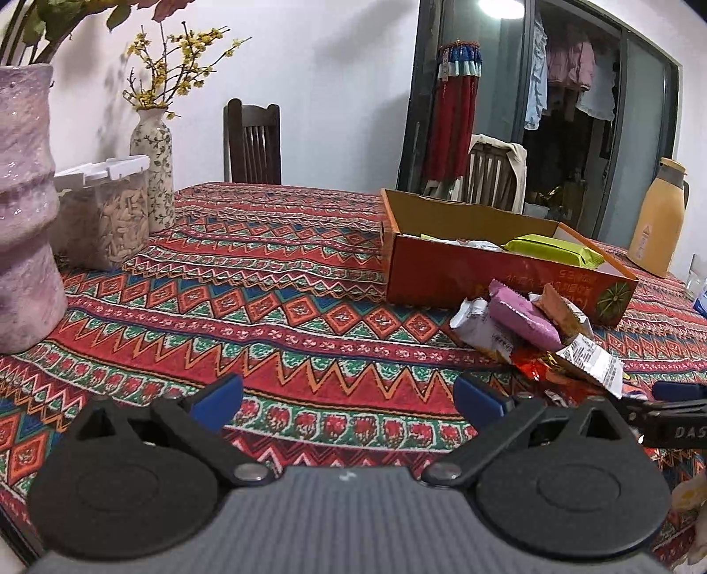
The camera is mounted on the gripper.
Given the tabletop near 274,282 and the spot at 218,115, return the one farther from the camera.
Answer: The spot at 218,115.
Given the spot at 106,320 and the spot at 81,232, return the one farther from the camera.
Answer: The spot at 81,232.
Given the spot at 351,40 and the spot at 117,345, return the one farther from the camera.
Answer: The spot at 351,40.
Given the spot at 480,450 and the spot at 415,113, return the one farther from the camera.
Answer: The spot at 415,113.
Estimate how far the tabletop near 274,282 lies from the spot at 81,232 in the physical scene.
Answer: 25.5cm.
